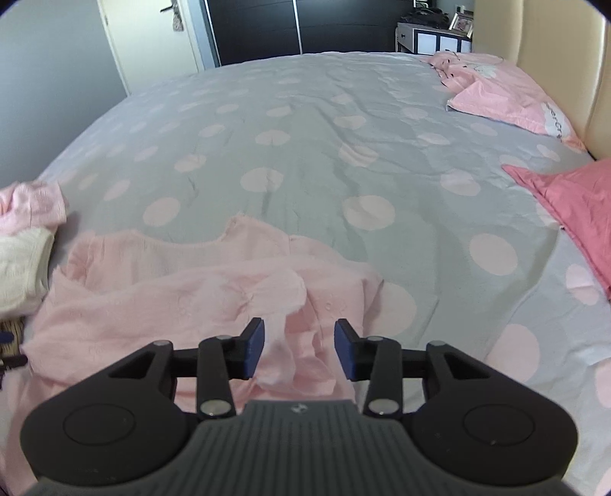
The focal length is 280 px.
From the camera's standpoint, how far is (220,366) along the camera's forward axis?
0.244ft

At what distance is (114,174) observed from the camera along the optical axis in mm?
567

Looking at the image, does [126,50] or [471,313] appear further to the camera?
[126,50]

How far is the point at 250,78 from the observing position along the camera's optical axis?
36.40 inches

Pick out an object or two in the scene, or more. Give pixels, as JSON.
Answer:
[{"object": "cream headboard", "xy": [554, 57]}, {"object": "darker pink cushion", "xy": [581, 206]}]

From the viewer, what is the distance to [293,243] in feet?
1.047

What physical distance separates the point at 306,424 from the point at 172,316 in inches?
8.53

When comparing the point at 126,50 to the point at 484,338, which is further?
the point at 126,50

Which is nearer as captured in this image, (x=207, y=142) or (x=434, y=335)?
(x=434, y=335)

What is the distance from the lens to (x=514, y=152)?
46.1cm

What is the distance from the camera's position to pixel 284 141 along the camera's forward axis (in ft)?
1.761

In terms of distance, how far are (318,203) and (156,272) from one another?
0.245m

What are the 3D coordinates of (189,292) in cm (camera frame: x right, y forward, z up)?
(-9.9, 24.2, -3.2)

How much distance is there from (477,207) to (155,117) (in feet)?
3.144

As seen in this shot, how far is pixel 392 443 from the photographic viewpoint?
1.74 inches

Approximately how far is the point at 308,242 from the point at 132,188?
418mm

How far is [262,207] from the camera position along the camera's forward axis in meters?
0.410

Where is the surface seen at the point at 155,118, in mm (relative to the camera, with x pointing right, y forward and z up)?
(-490, 791, 467)
